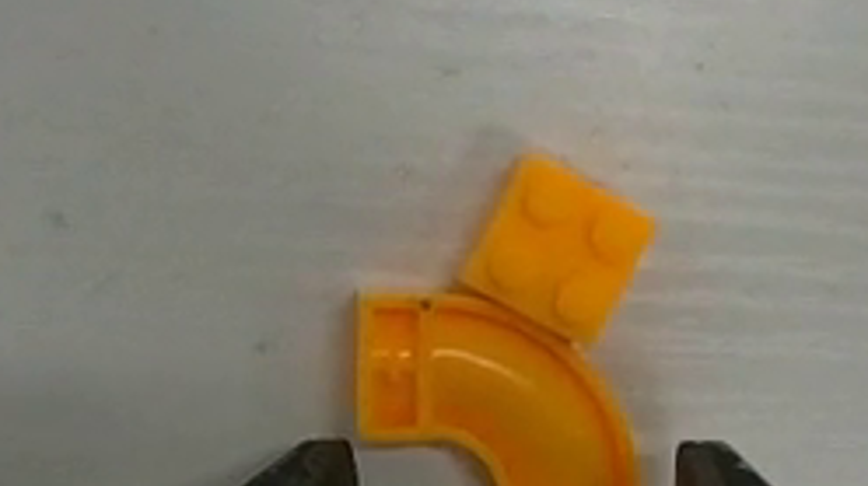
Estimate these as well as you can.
Q1. A scan reads the image's pixels row by row starting from the bottom. Which does it reach first, the small orange square brick located at (558, 239) or the orange curved lego located at (498, 431)?
A1. the orange curved lego

Q2. If the gripper ignored the item closer to the image's top edge, which of the orange curved lego located at (498, 431) or the small orange square brick located at (558, 239) would it pick?
A2. the orange curved lego

